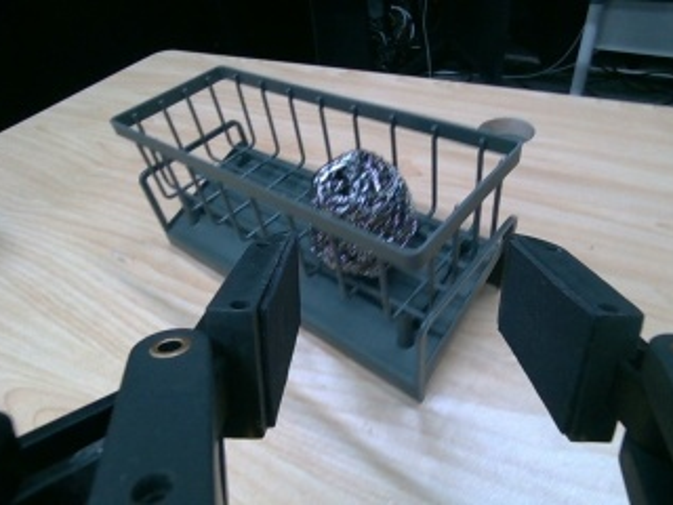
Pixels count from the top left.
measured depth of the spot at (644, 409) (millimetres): 64
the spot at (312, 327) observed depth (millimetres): 265
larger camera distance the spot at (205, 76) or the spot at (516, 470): spot at (205, 76)
